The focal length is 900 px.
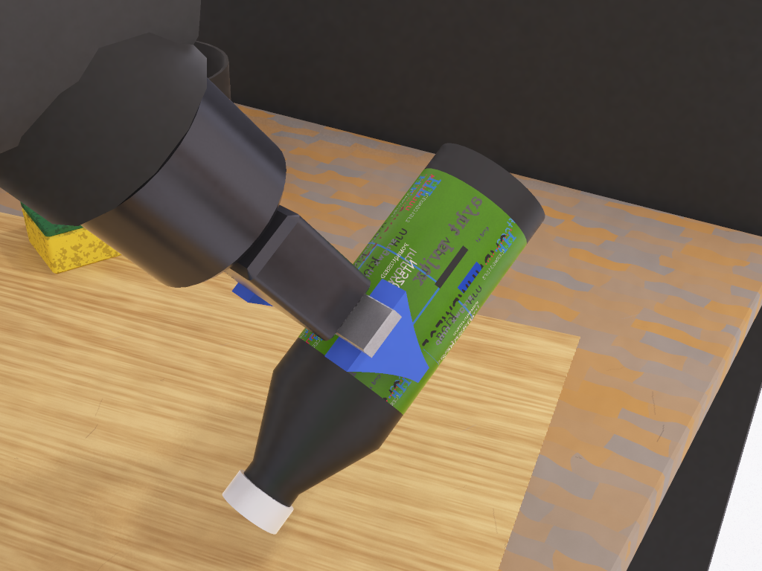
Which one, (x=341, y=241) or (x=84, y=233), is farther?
(x=341, y=241)

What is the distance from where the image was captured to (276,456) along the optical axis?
0.388 m

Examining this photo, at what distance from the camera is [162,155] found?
0.920 ft

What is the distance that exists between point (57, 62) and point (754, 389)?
2.372 feet

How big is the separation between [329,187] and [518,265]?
0.204 meters

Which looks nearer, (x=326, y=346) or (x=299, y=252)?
(x=299, y=252)

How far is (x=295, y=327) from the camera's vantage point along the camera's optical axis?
0.615 m

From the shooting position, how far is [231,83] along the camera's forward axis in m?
0.992

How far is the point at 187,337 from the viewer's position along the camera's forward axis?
605mm

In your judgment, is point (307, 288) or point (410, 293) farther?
point (410, 293)

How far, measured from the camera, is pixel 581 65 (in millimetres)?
762

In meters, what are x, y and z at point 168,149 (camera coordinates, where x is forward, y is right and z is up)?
(0.281, -0.067, 0.043)

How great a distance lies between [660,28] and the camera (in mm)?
713

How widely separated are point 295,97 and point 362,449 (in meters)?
0.627

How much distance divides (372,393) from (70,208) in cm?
15.4

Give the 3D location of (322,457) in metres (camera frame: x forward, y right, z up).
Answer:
(0.386, -0.025, -0.074)

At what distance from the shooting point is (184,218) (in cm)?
29.9
